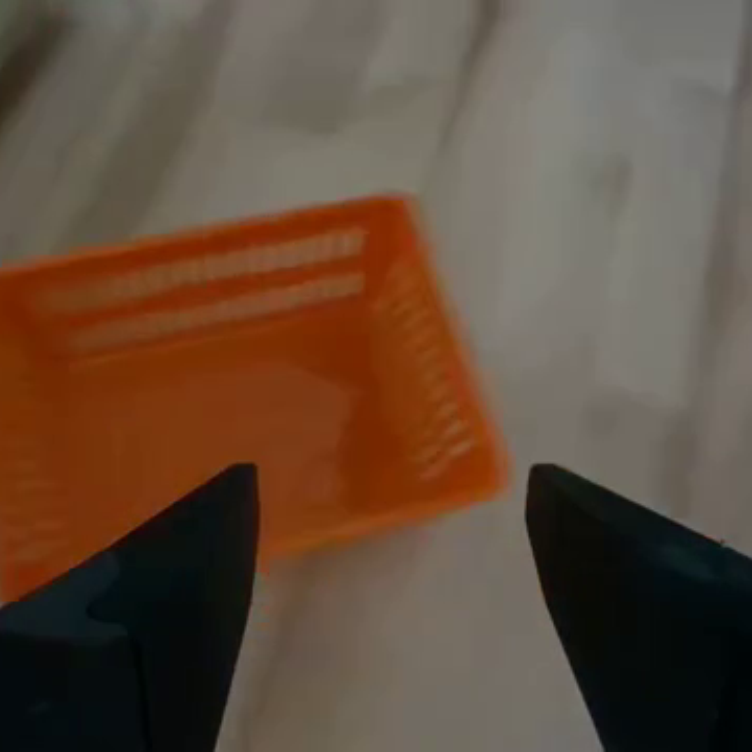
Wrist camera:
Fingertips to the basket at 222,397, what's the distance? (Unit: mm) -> 168
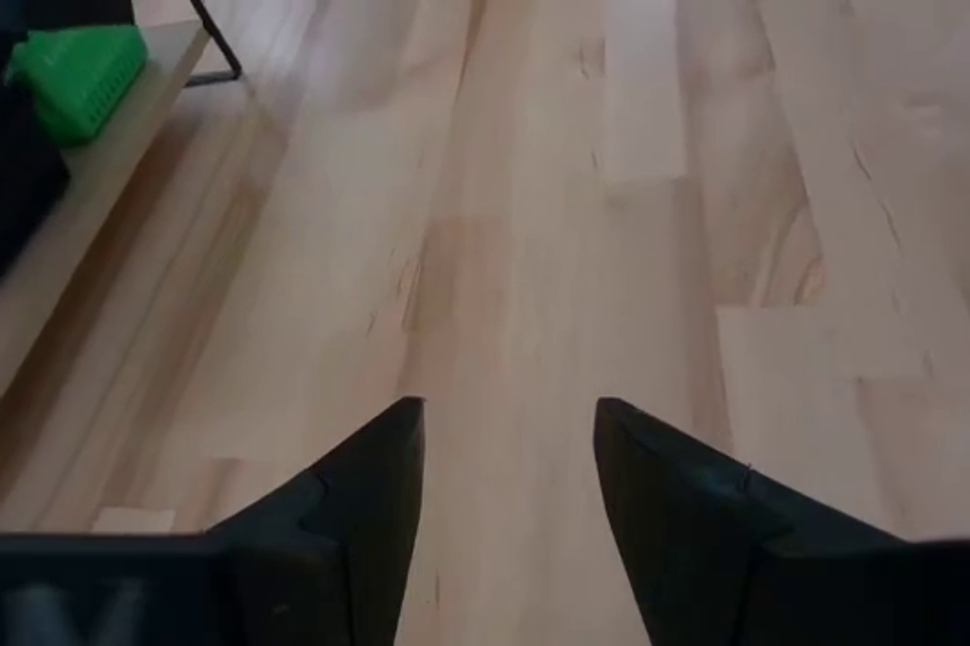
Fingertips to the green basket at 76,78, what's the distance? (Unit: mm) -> 361
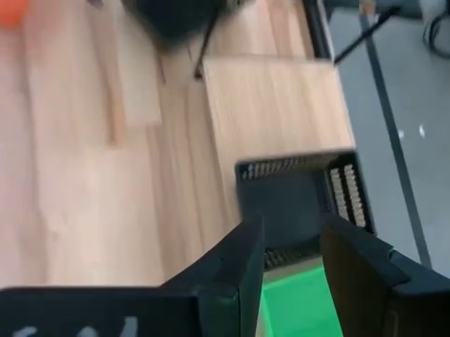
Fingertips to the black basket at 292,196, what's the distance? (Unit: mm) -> 281
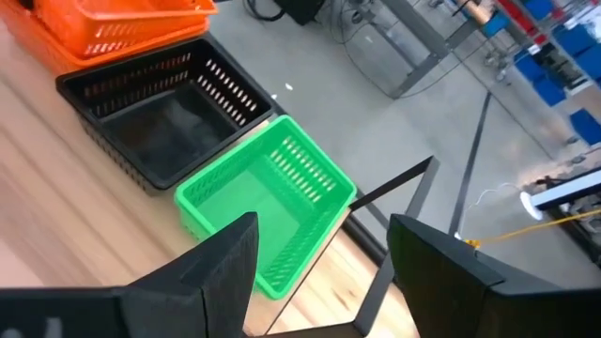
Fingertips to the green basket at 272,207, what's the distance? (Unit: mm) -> 237
